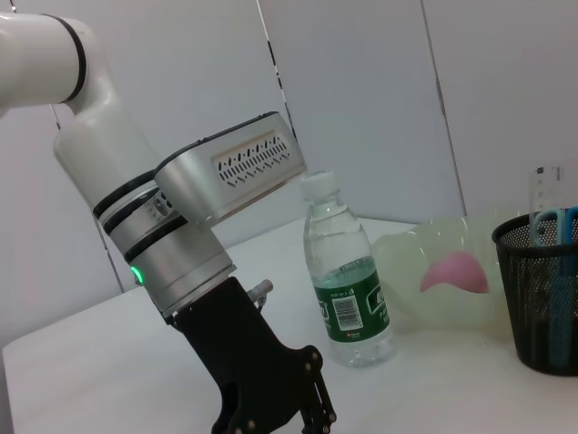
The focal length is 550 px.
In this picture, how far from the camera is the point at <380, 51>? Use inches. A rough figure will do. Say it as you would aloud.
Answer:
Thirty-two inches.
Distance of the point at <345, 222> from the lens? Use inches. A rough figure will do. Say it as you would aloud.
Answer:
Nineteen inches.
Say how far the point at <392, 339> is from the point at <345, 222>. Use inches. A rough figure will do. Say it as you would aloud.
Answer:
Five inches.
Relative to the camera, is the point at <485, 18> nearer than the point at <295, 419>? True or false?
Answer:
False.
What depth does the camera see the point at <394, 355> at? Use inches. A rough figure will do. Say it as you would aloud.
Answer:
Twenty inches.
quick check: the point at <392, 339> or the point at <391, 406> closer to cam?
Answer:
The point at <391, 406>.
